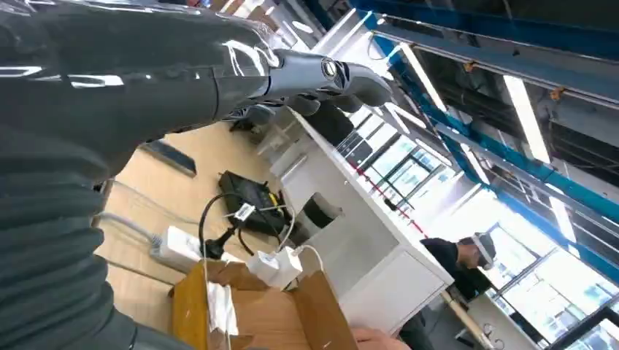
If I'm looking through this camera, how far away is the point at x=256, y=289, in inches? Roughly 18.0 in
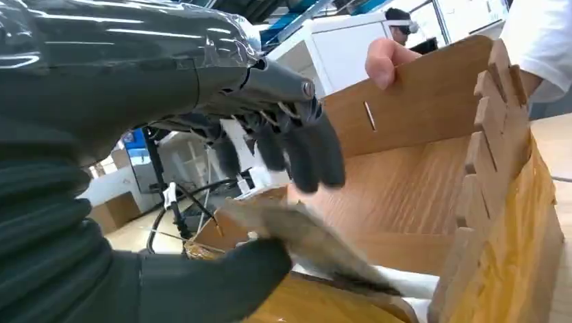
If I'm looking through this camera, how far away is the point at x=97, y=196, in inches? Roughly 52.3 in
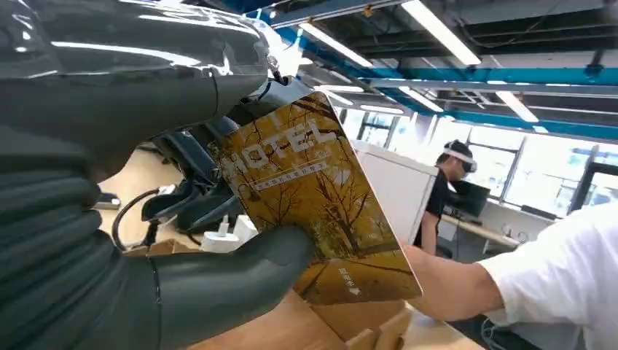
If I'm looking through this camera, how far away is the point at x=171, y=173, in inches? Roughly 40.2 in
